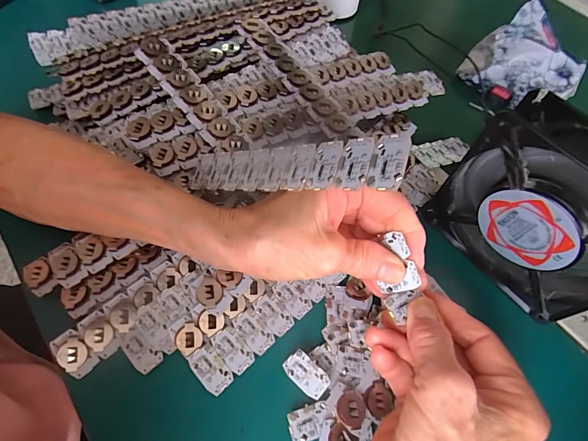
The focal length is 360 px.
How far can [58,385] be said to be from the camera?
13.41 inches

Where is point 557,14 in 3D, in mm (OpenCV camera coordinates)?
(388, -303, 536)

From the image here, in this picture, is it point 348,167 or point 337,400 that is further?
point 337,400

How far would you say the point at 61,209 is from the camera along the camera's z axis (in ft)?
0.763

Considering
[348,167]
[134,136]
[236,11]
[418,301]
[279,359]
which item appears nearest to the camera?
[348,167]

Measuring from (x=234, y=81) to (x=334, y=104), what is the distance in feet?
0.294

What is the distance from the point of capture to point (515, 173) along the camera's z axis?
225 millimetres

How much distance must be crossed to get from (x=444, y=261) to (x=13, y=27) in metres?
0.566

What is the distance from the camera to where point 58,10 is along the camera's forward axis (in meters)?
0.451

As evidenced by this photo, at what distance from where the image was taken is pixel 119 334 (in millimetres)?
236

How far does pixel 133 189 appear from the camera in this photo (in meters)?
0.221

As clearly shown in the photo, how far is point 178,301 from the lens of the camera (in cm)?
24.4

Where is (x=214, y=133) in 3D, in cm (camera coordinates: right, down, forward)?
(-6.2, -6.7, 27.3)

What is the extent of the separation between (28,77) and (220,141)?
0.370 m

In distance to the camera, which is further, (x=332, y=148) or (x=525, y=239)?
(x=525, y=239)

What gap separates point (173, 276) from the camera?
0.825ft

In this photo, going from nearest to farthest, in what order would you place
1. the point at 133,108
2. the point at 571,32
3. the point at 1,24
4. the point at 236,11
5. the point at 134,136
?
the point at 134,136 < the point at 133,108 < the point at 236,11 < the point at 1,24 < the point at 571,32

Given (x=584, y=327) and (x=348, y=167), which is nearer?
(x=348, y=167)

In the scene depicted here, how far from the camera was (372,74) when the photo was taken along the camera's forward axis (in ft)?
1.125

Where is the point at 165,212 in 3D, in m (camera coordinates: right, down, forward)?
(-0.079, -0.005, 0.216)

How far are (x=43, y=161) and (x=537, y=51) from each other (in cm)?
47.0

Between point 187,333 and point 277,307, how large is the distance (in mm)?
64

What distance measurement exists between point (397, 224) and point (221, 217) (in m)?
0.106
